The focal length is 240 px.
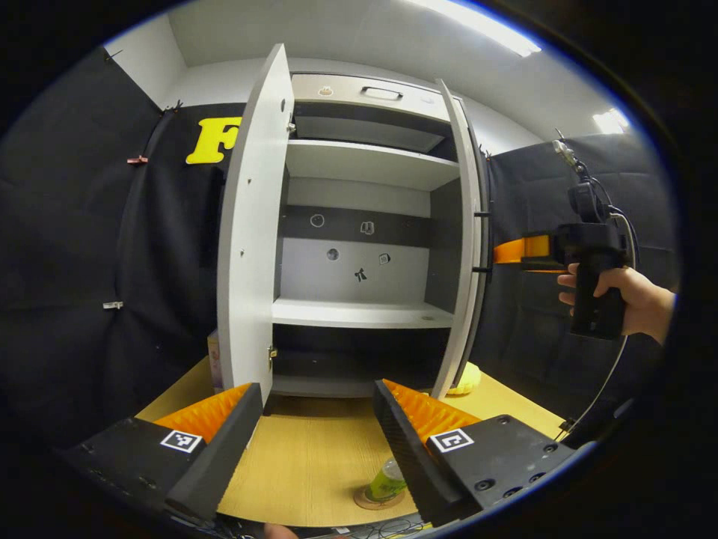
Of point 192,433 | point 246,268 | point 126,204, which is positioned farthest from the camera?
point 126,204

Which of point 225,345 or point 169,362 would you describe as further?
point 169,362

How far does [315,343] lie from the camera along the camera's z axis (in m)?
0.729

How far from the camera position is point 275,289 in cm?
60.2

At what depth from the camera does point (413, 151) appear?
0.802m

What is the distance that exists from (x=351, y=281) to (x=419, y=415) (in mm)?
697

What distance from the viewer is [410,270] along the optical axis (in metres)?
0.830

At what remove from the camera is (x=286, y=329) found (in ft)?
2.315

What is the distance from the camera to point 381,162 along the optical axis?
0.605m

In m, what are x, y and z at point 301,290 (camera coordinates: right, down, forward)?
(-0.186, 0.077, 0.763)

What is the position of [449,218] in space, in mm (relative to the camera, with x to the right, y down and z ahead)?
(287, -179, 698)

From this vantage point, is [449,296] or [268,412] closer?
[268,412]

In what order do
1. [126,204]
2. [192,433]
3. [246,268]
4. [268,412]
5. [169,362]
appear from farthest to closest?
[169,362] > [126,204] > [268,412] > [246,268] > [192,433]

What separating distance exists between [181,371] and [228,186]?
3.712 ft

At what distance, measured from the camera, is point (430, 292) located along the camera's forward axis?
79.7cm

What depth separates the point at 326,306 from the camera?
0.638 m

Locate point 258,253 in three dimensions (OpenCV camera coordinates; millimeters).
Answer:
(-150, -28, 335)

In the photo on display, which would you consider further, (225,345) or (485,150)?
(485,150)

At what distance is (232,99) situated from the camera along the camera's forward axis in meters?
0.832

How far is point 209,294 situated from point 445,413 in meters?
1.040

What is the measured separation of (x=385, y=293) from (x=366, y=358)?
0.254m

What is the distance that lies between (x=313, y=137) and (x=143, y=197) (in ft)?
2.670

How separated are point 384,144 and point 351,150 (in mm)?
311
